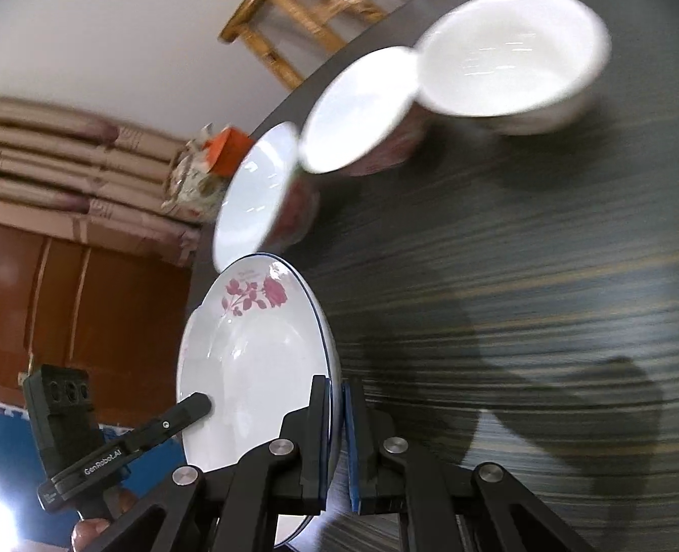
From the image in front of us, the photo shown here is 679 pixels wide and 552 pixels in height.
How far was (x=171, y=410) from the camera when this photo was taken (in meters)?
0.197

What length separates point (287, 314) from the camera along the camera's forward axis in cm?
18.3

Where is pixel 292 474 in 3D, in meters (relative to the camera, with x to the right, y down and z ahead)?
(-0.012, 0.053, 0.070)

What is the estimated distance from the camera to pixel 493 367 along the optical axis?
133 millimetres

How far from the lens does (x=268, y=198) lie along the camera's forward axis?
0.323m

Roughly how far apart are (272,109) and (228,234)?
0.609m

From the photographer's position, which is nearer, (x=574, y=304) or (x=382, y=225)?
(x=574, y=304)

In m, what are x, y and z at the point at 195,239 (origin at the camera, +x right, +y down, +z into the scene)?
(-0.462, -0.125, 0.923)

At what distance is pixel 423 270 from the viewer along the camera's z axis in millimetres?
182

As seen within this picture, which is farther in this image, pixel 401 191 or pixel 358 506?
pixel 401 191

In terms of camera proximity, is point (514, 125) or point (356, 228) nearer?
point (514, 125)

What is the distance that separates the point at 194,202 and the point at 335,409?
488 mm

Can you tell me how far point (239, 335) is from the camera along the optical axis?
0.213m

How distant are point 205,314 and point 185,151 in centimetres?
43.7

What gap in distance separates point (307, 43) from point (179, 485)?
28.99 inches

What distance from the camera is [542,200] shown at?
0.133 metres

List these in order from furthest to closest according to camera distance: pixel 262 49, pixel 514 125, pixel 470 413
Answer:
pixel 262 49, pixel 470 413, pixel 514 125

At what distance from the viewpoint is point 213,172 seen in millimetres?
442

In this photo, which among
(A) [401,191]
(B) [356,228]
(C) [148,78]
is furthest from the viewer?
(C) [148,78]

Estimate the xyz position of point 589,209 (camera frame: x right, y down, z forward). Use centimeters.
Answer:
(12.1, -3.5, 11.2)

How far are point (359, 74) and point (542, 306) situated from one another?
214 millimetres

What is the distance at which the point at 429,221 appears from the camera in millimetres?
187

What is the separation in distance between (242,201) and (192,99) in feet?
2.100
